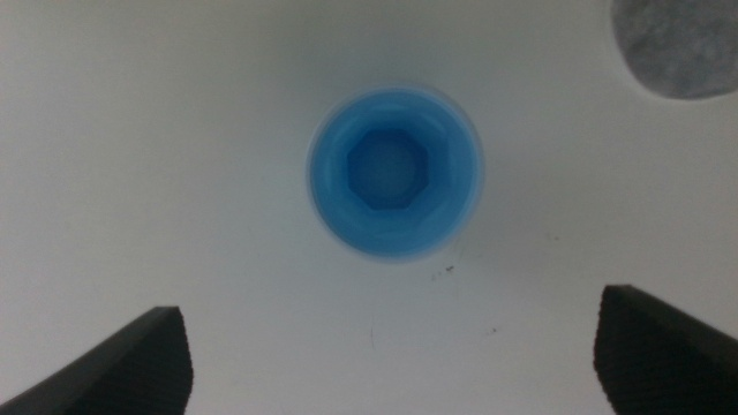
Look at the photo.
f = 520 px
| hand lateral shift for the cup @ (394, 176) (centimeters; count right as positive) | 1.0 |
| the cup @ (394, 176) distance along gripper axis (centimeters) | 16.3 |
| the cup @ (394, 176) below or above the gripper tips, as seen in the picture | above |
